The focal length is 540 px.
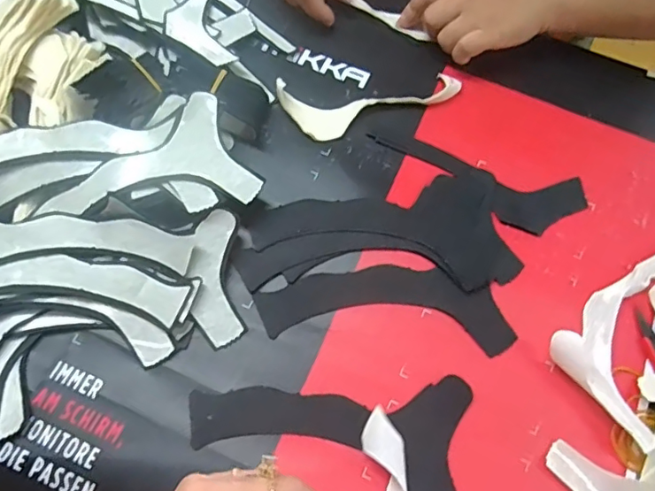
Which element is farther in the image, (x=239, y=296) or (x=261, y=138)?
(x=261, y=138)

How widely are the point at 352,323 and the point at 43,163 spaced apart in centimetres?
24.9

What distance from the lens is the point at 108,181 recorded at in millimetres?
382

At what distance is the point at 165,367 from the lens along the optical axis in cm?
37.9

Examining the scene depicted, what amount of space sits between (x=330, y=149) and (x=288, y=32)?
13.2cm

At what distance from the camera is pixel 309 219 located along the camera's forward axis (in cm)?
42.7

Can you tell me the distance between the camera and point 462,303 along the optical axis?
0.403 metres

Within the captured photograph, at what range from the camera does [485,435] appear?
37.1cm

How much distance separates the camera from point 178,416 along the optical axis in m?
0.366

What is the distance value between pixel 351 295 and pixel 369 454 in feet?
0.363

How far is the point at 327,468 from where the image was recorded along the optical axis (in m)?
0.359

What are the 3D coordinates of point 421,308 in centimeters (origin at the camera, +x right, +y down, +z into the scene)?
(7.0, 4.7, 40.4)

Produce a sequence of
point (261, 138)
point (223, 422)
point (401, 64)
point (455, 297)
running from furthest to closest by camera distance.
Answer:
point (401, 64)
point (261, 138)
point (455, 297)
point (223, 422)

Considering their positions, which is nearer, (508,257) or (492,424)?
(492,424)

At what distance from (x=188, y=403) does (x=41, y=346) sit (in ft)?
0.366

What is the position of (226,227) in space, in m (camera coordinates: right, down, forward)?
(-0.073, -0.013, 0.394)

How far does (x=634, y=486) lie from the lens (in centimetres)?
35.8

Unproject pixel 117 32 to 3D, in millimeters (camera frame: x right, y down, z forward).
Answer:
(-184, -187, 475)

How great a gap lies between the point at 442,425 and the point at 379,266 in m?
0.121

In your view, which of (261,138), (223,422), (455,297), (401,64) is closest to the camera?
(223,422)

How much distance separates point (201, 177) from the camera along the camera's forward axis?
39.5 centimetres

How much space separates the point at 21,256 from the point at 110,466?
154mm

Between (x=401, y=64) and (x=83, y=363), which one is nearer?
(x=83, y=363)
